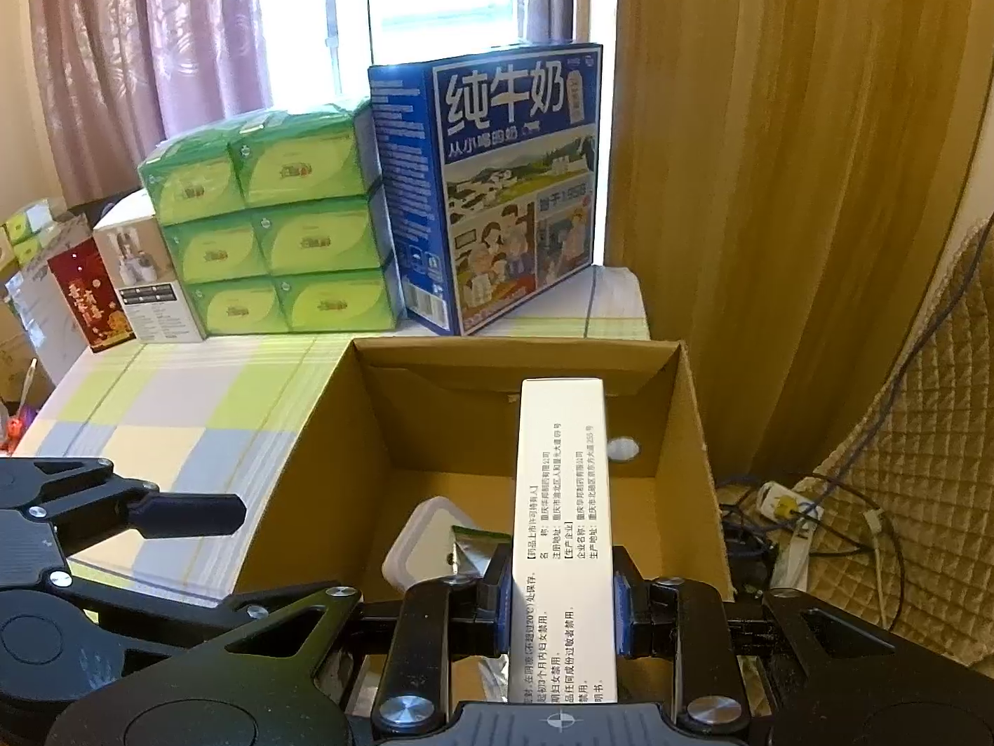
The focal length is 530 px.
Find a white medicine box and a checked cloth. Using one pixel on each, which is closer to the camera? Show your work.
White medicine box: at (561, 479), depth ≈ 13.4 cm
Checked cloth: at (210, 396), depth ≈ 47.1 cm
Comparison: 13.4 < 47.1
Answer: white medicine box
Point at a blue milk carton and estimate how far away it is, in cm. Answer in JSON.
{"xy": [490, 179], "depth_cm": 43.9}
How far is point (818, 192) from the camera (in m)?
0.546
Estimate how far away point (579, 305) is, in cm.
57.1
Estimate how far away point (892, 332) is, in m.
0.699
